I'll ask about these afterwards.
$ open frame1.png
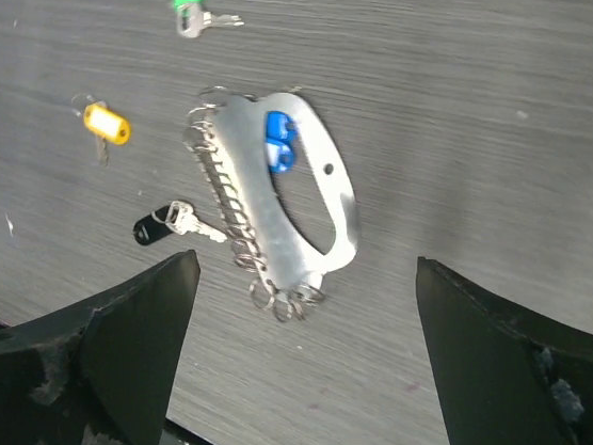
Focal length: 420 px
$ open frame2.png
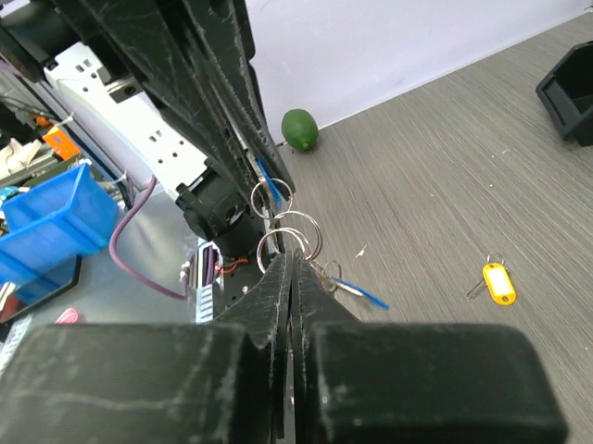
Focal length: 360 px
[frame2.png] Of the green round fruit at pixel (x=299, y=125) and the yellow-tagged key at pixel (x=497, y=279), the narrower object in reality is the yellow-tagged key.
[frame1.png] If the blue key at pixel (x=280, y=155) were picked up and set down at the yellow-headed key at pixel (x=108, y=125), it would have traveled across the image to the left.
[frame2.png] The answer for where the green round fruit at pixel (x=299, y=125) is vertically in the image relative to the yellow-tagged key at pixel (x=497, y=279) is up.
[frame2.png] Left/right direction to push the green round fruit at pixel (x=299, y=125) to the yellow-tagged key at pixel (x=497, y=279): right.
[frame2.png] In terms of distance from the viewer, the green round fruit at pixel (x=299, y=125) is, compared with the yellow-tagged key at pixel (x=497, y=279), farther.
